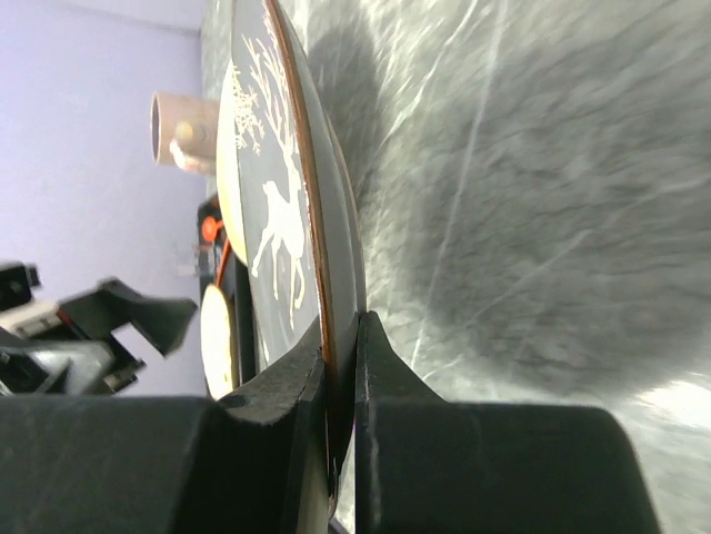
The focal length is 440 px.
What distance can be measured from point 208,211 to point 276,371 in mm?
720

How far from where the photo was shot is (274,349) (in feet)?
0.832

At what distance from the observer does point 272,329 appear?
0.851 ft

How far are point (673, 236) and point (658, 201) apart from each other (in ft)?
0.048

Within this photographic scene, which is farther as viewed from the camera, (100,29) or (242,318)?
(100,29)

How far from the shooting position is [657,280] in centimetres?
16.8

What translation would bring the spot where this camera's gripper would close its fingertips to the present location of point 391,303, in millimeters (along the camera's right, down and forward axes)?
(26, 10, 173)

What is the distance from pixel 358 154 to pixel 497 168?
5.79 inches

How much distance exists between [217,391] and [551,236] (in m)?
0.637

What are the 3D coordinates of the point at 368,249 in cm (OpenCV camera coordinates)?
(0.3, -1.2, 34.5)

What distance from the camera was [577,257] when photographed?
7.72 inches

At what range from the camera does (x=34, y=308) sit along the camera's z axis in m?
0.395

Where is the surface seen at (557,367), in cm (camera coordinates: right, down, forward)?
(9.2, 4.9, 20.7)

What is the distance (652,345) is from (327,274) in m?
0.144

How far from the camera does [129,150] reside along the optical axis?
794 mm

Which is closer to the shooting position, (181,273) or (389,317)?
(389,317)

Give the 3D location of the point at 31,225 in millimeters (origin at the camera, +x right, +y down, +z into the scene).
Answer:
(-554, -66, 719)

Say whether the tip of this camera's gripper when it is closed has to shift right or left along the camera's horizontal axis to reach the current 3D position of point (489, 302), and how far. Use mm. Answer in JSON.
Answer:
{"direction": "right", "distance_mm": 75}

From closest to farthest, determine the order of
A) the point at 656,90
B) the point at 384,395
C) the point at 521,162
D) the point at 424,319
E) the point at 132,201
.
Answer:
the point at 384,395 → the point at 656,90 → the point at 521,162 → the point at 424,319 → the point at 132,201

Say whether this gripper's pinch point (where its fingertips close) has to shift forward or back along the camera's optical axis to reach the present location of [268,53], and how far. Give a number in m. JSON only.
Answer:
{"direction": "forward", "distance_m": 0.024}

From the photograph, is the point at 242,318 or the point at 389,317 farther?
the point at 242,318

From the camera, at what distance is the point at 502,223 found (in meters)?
0.232

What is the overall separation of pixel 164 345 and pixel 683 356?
0.405 m

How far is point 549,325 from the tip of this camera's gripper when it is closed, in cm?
11.3

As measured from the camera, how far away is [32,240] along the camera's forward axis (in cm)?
71.9

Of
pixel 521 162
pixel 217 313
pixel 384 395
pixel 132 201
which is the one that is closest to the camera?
pixel 384 395

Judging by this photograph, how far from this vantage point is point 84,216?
0.757 metres
